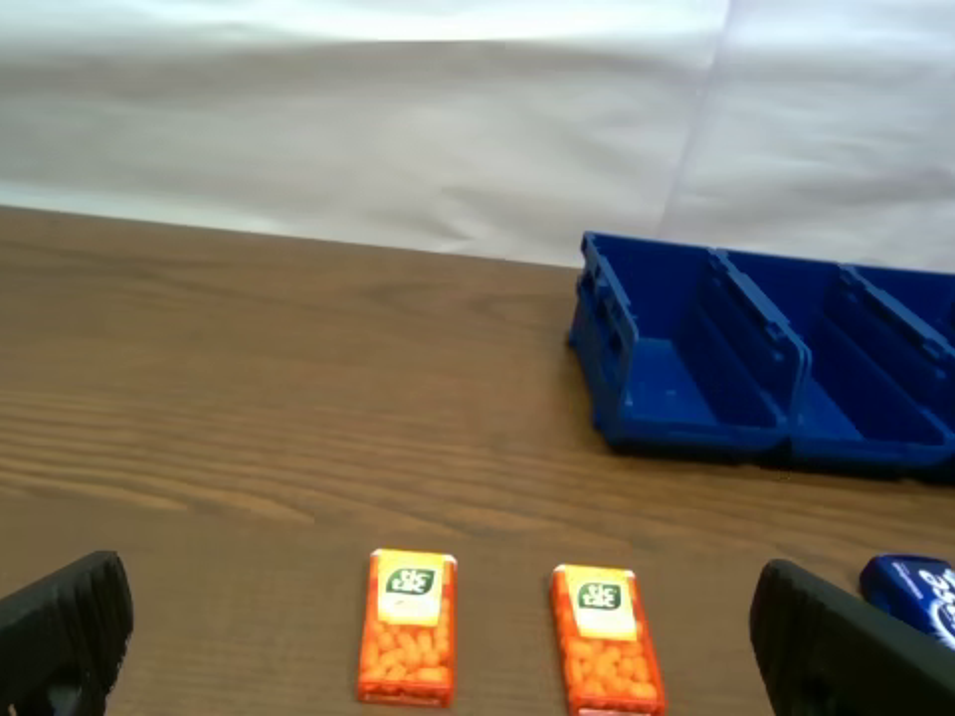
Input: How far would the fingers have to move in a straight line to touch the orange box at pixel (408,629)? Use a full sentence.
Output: From the fingertips, the distance to the orange box at pixel (408,629) comes to 180 mm.
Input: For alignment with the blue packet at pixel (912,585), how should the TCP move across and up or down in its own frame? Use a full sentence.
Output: The alignment correction needed for the blue packet at pixel (912,585) in gripper coordinates is 210 mm to the right and 147 mm down.
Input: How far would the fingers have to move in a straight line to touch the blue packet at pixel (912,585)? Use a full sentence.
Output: From the fingertips, the distance to the blue packet at pixel (912,585) comes to 301 mm.
